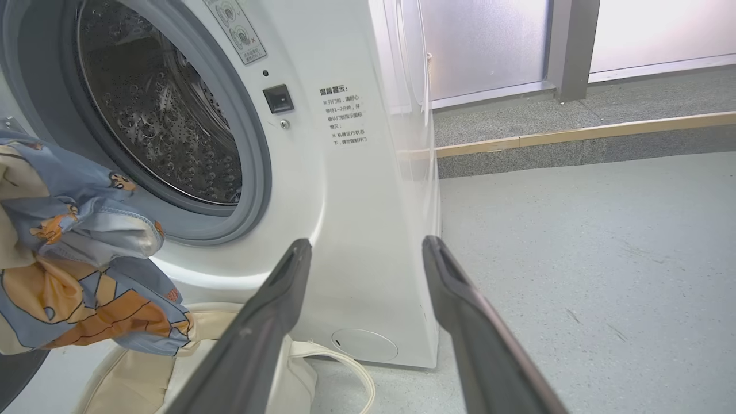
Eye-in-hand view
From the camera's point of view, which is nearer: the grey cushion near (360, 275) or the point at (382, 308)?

no grey cushion visible

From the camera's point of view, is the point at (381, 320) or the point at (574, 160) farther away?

the point at (574, 160)

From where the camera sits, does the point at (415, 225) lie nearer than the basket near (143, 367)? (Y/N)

Y

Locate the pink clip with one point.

no pink clip in view

